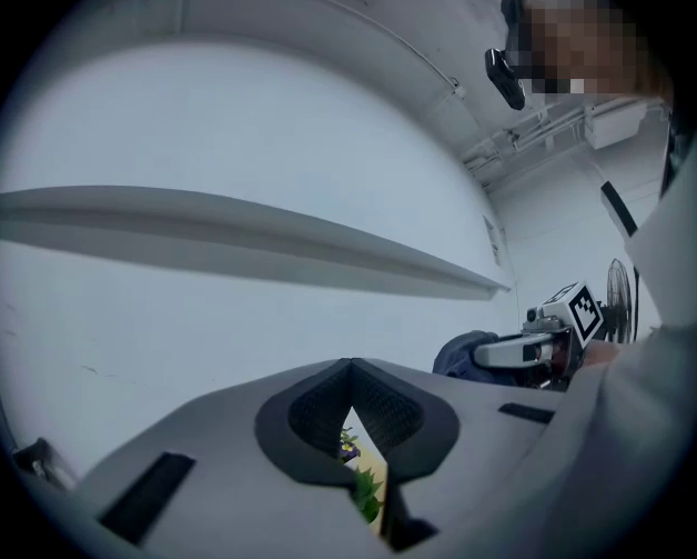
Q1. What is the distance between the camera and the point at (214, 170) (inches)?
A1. 11.7 inches

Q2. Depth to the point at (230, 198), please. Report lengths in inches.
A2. 12.4 inches

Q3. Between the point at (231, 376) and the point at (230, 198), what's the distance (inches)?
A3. 18.2 inches

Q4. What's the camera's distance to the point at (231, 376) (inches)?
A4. 14.7 inches

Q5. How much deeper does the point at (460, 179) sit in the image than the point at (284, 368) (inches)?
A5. 34.7 inches

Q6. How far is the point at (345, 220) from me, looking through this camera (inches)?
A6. 18.3 inches

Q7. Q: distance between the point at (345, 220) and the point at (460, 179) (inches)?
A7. 64.6 inches

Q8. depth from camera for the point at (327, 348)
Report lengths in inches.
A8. 21.0 inches

